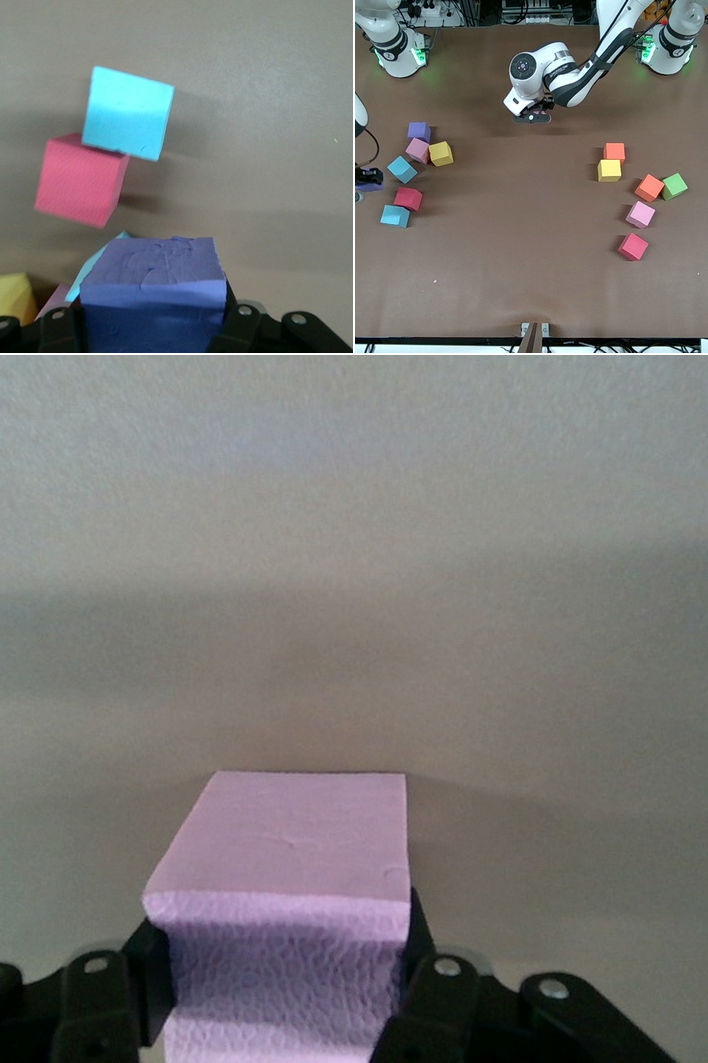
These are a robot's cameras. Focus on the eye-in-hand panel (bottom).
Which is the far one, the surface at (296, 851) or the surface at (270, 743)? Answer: the surface at (270, 743)
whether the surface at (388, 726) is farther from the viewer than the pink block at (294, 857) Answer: yep
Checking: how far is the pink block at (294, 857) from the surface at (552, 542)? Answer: 10.1 centimeters
